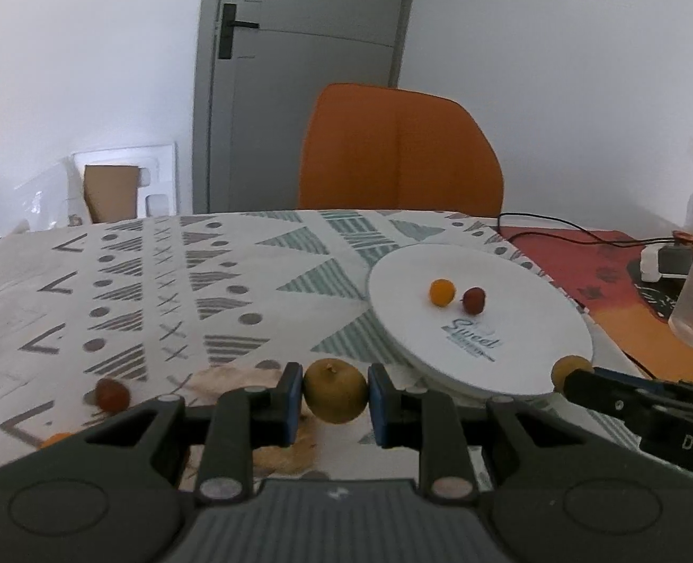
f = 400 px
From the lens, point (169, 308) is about 302 mm away.
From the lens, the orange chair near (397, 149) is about 805 mm away.
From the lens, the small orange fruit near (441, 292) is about 359 mm away.
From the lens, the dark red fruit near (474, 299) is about 355 mm away.
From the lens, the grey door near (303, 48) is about 1424 mm away.
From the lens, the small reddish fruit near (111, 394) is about 208 mm away.
